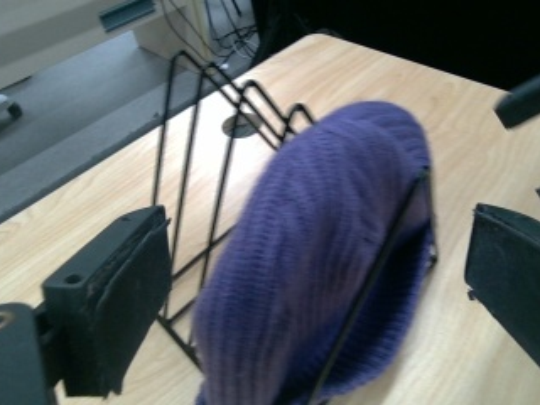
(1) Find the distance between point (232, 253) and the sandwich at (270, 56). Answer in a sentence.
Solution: I can't find the sandwich in this picture.
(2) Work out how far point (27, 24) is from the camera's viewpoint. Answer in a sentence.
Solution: The camera is 1.08 m from point (27, 24).
